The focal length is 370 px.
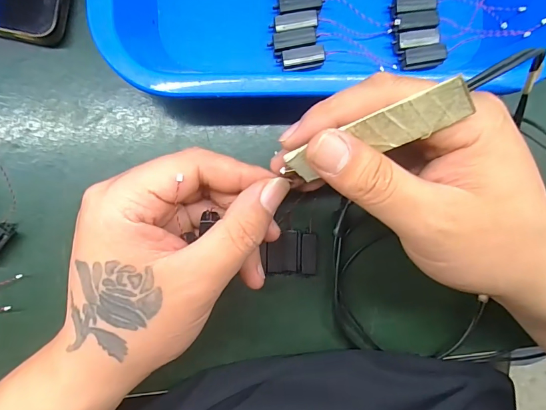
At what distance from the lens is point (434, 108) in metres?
0.147

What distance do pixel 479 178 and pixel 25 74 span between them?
26.7cm

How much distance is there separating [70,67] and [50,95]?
0.022m

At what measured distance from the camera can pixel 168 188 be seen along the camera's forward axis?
0.561ft

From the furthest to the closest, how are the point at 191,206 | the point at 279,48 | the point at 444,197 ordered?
the point at 279,48 > the point at 191,206 > the point at 444,197

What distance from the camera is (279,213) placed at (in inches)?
9.39

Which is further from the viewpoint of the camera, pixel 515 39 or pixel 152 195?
pixel 515 39

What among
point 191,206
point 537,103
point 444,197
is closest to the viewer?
point 444,197

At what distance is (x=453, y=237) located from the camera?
0.156 metres

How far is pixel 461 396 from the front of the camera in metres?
0.223

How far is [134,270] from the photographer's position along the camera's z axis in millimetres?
166

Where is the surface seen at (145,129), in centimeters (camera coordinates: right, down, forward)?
(-8.3, -4.9, 24.2)

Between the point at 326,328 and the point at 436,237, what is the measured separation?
0.131 m

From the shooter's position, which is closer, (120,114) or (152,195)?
(152,195)

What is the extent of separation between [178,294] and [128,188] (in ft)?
0.173

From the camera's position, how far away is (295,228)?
242 mm

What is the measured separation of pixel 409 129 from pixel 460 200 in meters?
0.037

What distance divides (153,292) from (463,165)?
0.148m

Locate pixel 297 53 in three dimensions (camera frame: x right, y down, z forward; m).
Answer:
(0.015, -0.095, 0.233)

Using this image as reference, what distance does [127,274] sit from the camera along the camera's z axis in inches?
6.52

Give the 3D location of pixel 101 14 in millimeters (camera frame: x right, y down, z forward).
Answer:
(-88, -98, 192)

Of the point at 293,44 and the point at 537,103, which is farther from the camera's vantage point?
the point at 537,103

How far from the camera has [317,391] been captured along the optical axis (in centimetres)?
23.0
